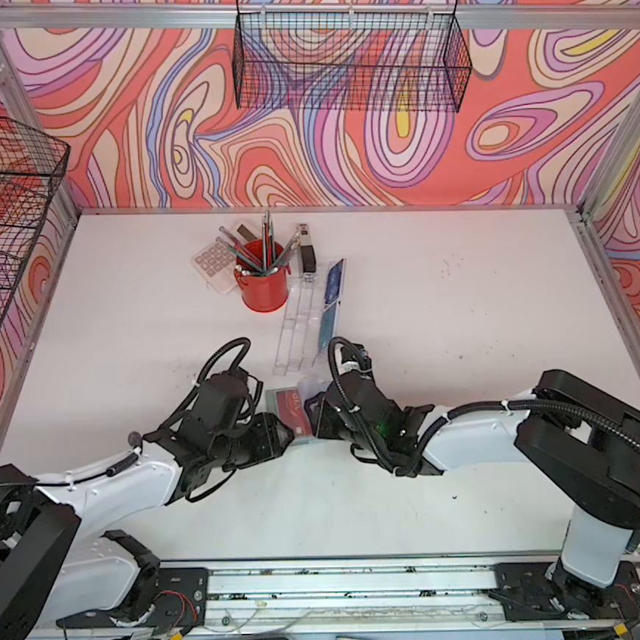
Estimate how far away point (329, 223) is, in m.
1.224
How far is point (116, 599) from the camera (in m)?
0.619
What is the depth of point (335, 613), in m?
0.734
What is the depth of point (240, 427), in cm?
78.1
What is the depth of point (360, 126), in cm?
113.2
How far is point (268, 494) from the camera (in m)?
0.845
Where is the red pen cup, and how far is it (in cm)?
(263, 279), 102.8 cm
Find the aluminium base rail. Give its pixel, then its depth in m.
(599, 616), 0.662 m
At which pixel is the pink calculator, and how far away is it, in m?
(216, 262), 1.122 m
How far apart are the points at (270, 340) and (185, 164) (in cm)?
44.3
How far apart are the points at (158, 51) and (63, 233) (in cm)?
50.4
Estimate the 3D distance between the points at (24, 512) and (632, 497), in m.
0.525
